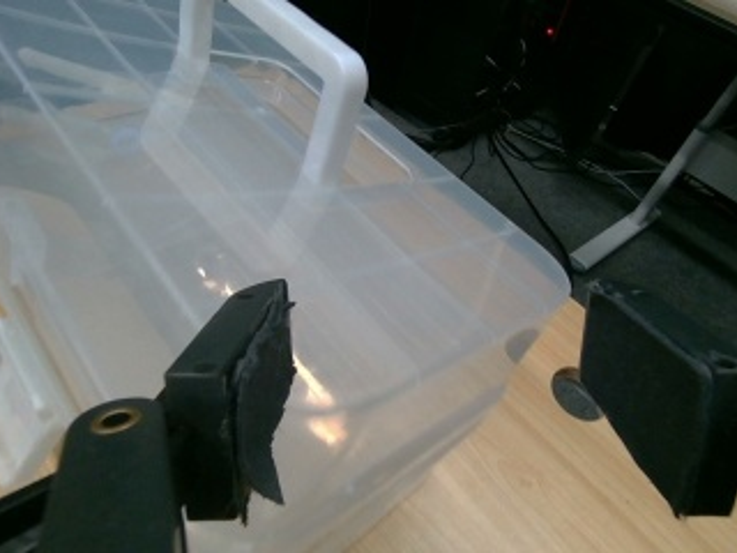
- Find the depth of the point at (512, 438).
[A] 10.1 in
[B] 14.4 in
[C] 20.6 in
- B
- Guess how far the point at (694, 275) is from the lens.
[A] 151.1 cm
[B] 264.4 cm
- A
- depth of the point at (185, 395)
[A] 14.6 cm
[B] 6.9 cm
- B
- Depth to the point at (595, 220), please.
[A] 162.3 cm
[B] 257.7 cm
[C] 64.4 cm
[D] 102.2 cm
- A
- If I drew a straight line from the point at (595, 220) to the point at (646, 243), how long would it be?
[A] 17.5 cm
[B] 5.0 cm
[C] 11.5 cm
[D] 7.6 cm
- A
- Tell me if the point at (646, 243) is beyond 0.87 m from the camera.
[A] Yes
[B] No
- A
